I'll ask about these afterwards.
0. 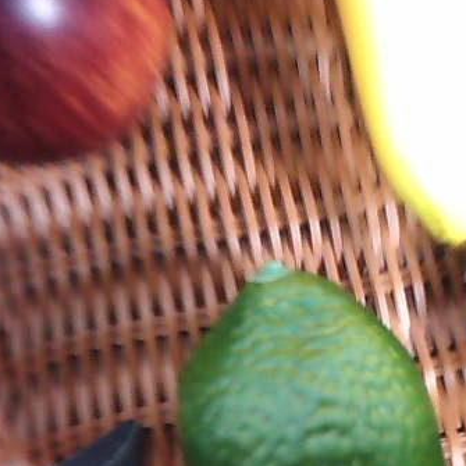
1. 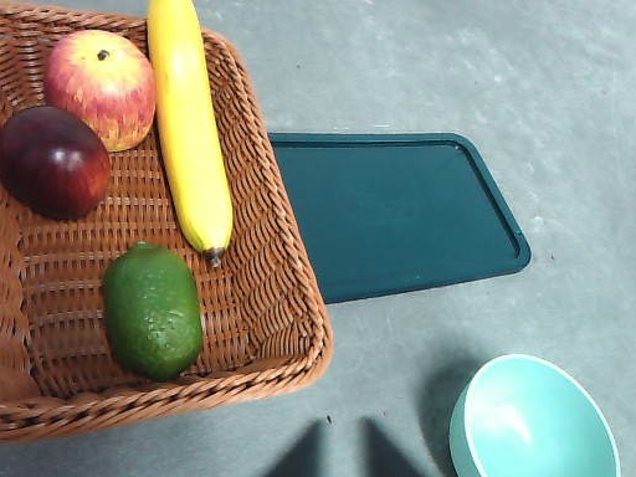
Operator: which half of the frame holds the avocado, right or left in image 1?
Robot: left
